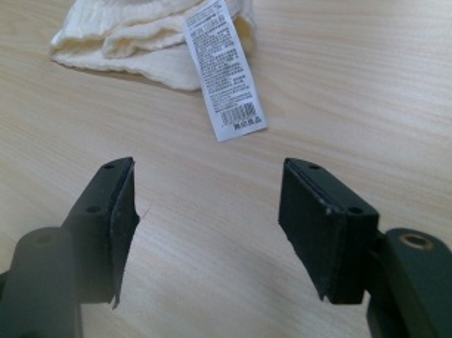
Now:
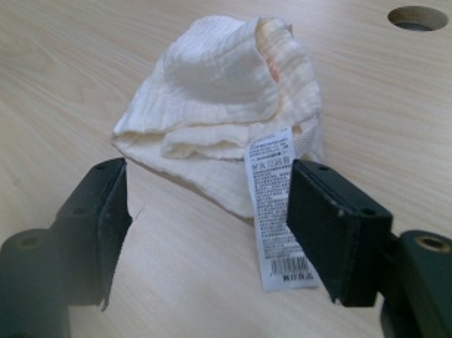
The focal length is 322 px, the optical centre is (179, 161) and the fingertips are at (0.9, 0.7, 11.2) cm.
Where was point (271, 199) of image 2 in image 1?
[212, 57]
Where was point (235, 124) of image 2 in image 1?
[172, 16]
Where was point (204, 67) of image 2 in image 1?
out of view
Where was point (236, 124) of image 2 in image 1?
[172, 16]
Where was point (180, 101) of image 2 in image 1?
[116, 9]
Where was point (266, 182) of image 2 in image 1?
[206, 44]
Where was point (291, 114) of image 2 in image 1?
out of view
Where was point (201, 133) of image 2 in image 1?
[140, 27]
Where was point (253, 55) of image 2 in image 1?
out of view
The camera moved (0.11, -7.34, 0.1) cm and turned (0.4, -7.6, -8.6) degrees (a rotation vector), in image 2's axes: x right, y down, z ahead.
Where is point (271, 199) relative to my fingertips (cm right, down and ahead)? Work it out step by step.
Match in image 1: (212, 57)
Lens distortion: small
Corrected for the turn = (212, 57) rotated by (-0.4, 7.6, 8.6) degrees = (271, 66)
Disparity in y = 66 - 199 = -133 px
Pixels from centre = 66 - 161 = -95 px
Depth = (focal length · move down - pixels from centre · move ahead) / disparity = (322 · (-7.34) - (-95) · 0.1) / (-133) = (-2363.48 - (-9.5)) / (-133) = -2353.98 / (-133) = 17.7 cm
Right of the camera = (x - centre x) · depth / focal length = (271 - 179) · 17.7 / 322 = 5.1 cm
Down from the camera = (y - centre y) · depth / focal length = (199 - 161) · 17.7 / 322 = 2.1 cm
Offset = (right, down, depth) - fingertips = (5.1, 2.1, 17.7) - (0.9, 0.7, 11.2) = (4.2, 1.4, 6.5) cm
Would closing now pinch that exact spot? no
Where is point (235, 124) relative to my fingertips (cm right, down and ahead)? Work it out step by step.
Match in image 1: (172, 16)
Lens distortion: small
Corrected for the turn = (172, 16) rotated by (-0.4, 7.6, 8.6) degrees = (237, 21)
Disparity in y = 21 - 124 = -103 px
Pixels from centre = 21 - 161 = -140 px
Depth = (focal length · move down - pixels from centre · move ahead) / disparity = (322 · (-7.34) - (-140) · 0.1) / (-103) = (-2363.48 - (-14)) / (-103) = -2349.48 / (-103) = 22.8 cm
Right of the camera = (x - centre x) · depth / focal length = (235 - 179) · 22.8 / 322 = 4.0 cm
Down from the camera = (y - centre y) · depth / focal length = (124 - 161) · 22.8 / 322 = -2.6 cm
Offset = (right, down, depth) - fingertips = (4.0, -2.6, 22.8) - (0.9, 0.7, 11.2) = (3.1, -3.3, 11.6) cm
Would closing now pinch that exact spot? no
